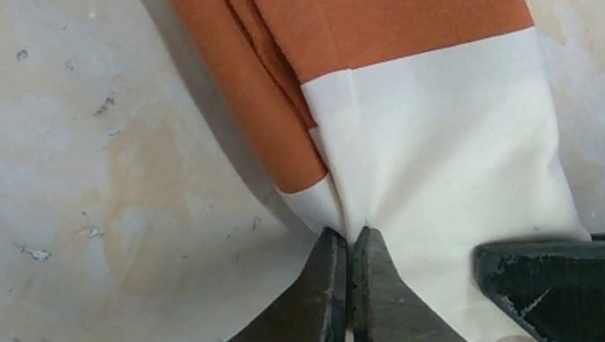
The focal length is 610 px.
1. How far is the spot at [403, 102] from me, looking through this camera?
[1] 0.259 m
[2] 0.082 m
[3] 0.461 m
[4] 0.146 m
4
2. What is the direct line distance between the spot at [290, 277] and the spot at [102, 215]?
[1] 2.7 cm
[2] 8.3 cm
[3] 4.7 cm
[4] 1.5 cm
3
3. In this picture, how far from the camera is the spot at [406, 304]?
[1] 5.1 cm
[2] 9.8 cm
2
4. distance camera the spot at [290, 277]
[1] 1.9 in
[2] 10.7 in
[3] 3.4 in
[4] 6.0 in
4
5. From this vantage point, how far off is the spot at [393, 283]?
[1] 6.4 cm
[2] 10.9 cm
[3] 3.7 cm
2
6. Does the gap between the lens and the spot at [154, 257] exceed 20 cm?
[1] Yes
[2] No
2
